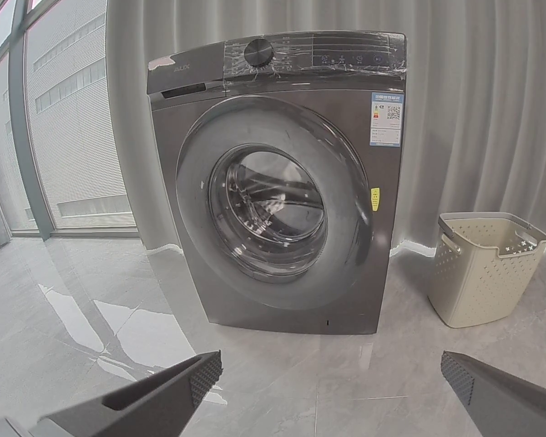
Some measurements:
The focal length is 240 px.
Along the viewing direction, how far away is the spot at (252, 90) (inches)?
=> 18.6in.
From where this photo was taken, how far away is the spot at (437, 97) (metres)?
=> 0.828m.
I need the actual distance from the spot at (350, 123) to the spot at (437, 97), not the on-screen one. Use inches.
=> 30.2in.
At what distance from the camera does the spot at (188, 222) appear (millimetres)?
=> 649mm.
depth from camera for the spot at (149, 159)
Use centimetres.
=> 124.3cm.
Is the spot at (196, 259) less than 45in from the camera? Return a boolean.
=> True
